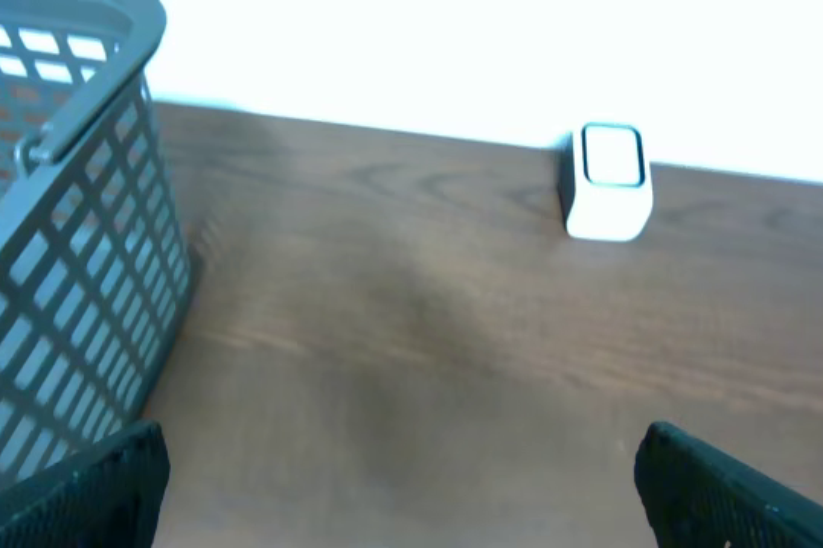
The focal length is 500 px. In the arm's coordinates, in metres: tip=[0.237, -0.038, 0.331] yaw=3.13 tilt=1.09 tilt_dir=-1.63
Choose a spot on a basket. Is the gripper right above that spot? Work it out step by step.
Basket: pixel (48, 251)
Where the gripper would land: below the picture
Offset right in the picture ≈ -0.172 m
Offset up in the picture ≈ 0.130 m
Picture right, in the arm's axes = (cos(yaw), sin(yaw)) = (cos(3.13), sin(3.13)) = (-1.000, 0.012)
Picture up, in the arm's axes = (-sin(yaw), cos(yaw)) = (-0.012, -1.000)
Move = offset right × picture right + offset up × picture up = -0.172 × (-1.000, 0.012) + 0.130 × (-0.012, -1.000) = (0.170, -0.132) m
New position = tip + move = (0.237, -0.038) + (0.170, -0.132) = (0.407, -0.170) m
Length of the move = √(0.170² + (-0.132)²) = 0.215 m
Lined up (within 0.02 m)? 0.215 ≥ 0.02, so no
